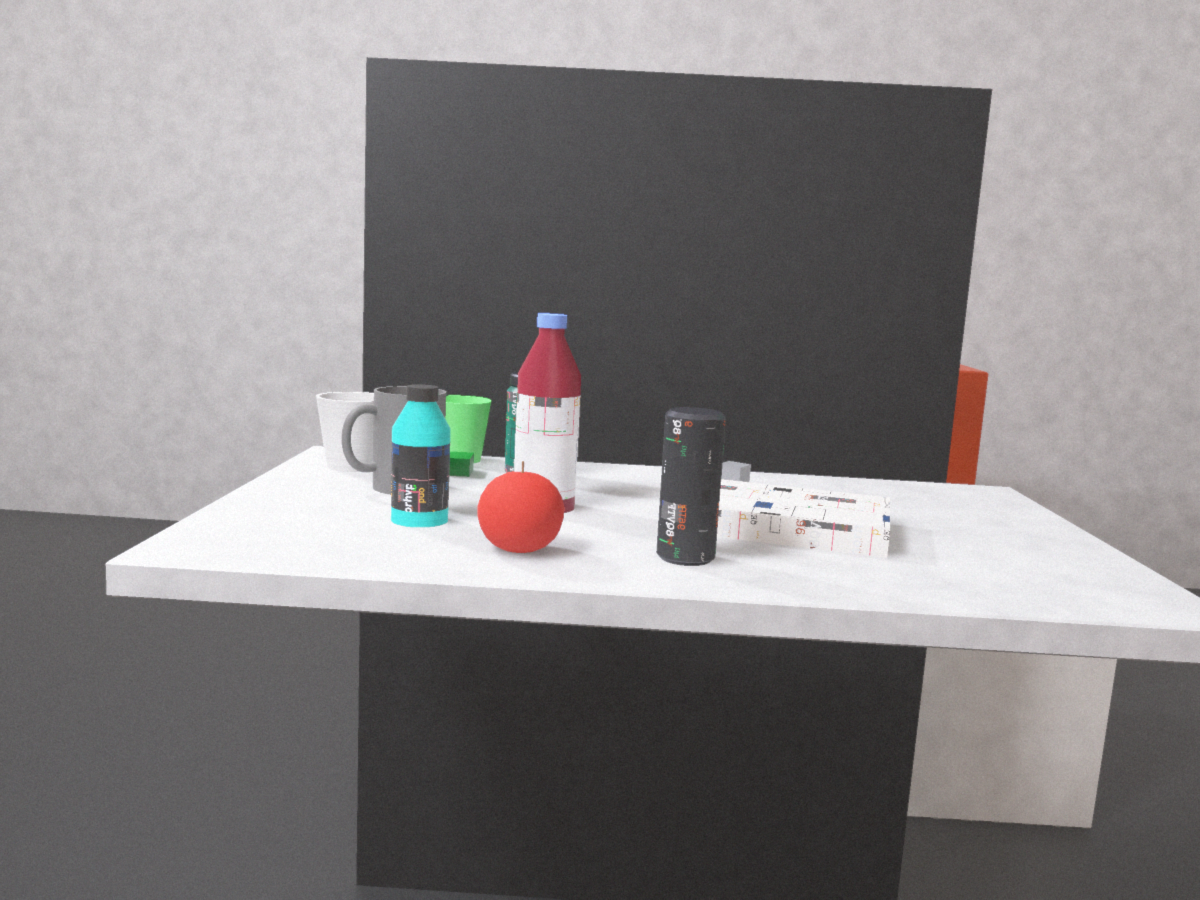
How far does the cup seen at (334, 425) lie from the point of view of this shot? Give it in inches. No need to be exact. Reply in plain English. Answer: Its depth is about 46 inches.
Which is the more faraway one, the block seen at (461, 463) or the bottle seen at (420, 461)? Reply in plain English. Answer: The block, by depth.
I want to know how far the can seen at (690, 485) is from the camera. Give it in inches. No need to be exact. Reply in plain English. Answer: About 34 inches from the camera.
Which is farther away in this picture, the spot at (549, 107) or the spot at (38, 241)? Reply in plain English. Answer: the spot at (38, 241)
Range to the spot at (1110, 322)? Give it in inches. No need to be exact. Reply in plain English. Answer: Estimated at 146 inches.
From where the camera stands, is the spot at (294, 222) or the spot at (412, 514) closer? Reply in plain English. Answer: The closer one is the spot at (412, 514).
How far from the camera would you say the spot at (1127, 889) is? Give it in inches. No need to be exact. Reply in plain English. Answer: 74 inches.
